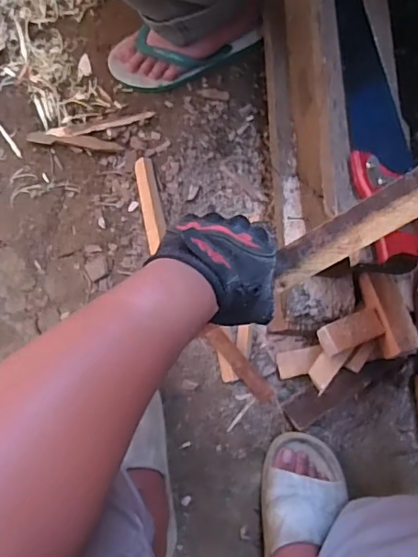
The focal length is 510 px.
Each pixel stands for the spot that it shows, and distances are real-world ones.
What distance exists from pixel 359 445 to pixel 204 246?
54.1 cm

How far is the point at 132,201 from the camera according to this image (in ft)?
2.806

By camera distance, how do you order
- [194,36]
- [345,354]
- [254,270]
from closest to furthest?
[254,270]
[345,354]
[194,36]

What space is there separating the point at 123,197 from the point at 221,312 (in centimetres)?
53.8

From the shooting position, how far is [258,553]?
28.22 inches

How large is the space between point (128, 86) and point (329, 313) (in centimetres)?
50.9

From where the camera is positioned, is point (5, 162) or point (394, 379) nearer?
point (394, 379)

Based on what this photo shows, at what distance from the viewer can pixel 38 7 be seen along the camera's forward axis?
897mm

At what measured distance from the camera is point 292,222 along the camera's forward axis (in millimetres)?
738

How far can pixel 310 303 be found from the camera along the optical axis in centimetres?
71.4

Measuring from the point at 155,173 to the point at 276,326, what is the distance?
321mm

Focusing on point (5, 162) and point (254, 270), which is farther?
point (5, 162)

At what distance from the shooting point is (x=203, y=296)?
0.342m

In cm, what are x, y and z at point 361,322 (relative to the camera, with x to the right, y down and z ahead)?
(20.8, 6.0, 69.4)

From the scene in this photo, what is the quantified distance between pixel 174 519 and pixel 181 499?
0.031 m

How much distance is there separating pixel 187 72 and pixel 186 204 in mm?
218

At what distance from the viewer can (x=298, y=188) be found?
75.0 centimetres

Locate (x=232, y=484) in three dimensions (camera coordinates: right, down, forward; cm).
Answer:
(3.6, 30.5, 74.5)

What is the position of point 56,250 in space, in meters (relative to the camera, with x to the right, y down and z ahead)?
(-0.247, -0.044, 0.840)

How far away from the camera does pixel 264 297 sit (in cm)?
41.2

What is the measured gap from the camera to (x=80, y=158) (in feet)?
2.860

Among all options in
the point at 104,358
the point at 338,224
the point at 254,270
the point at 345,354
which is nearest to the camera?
the point at 104,358

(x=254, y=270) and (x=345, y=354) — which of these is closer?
(x=254, y=270)
